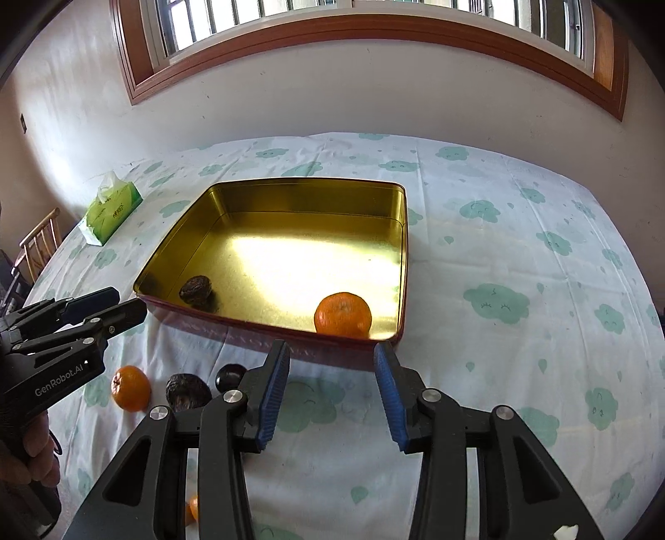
<question>the depth at the spot at (412, 419) (cm)? Leave out the unit.</question>
<answer>6.5</answer>
<question>Give me the depth of the spot at (163, 114). In cm, please. Leave out the unit.</question>
<answer>58.5</answer>
<question>What's farther from the viewpoint: the spot at (545, 329) or the spot at (410, 209)?</question>
<answer>spot at (410, 209)</answer>
<question>Checking: how far is the spot at (430, 213) from the spot at (544, 370) (cm)? Leave out the unit.</question>
<answer>21.6</answer>
